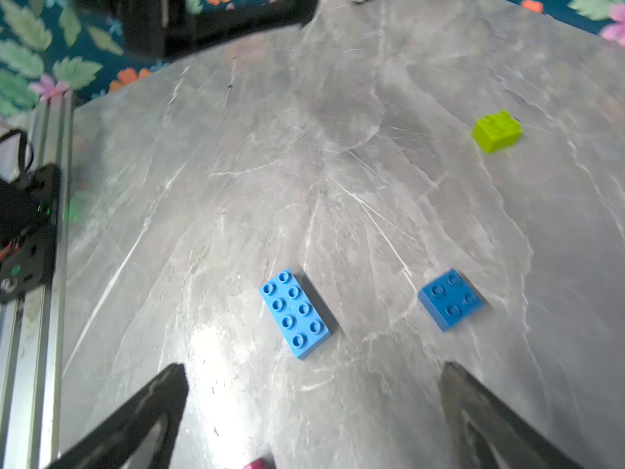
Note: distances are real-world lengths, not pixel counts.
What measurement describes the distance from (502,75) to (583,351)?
304mm

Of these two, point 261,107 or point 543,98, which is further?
point 261,107

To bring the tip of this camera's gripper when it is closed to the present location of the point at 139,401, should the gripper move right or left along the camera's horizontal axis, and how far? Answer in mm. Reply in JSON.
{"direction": "left", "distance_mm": 45}

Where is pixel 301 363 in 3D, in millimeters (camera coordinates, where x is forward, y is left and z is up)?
(215, 9, -97)

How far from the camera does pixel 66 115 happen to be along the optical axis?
0.461 m

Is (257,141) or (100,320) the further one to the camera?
(257,141)

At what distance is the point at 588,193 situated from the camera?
0.243 m

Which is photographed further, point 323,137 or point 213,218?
point 323,137

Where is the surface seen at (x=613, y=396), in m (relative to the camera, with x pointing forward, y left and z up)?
(0.177, -0.195, -0.098)

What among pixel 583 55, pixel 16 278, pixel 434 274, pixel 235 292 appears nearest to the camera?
pixel 434 274

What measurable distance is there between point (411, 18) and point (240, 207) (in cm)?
41.2

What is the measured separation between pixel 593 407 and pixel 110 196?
511 millimetres

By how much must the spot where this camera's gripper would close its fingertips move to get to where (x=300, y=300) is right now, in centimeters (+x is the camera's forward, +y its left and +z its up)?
(12.3, 0.7, -0.3)

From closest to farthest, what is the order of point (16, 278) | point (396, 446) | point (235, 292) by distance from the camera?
point (396, 446), point (235, 292), point (16, 278)

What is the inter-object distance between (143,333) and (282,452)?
0.161 metres

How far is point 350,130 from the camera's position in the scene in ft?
1.085

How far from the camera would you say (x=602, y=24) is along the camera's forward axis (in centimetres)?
33.8

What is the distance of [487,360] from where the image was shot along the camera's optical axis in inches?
7.75

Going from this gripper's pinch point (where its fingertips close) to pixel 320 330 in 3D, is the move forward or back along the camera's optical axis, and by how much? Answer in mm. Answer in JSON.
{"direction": "forward", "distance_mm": 108}

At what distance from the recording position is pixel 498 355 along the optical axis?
0.647 feet

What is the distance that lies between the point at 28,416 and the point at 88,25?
0.546 m

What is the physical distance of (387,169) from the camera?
29.3 cm

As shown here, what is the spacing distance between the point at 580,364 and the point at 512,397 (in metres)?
0.052

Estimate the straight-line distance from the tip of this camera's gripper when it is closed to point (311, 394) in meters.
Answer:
0.126

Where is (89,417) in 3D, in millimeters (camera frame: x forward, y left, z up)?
(220, 189, -144)

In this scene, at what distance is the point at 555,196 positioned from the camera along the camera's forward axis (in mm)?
247

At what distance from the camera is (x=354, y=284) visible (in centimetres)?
23.8
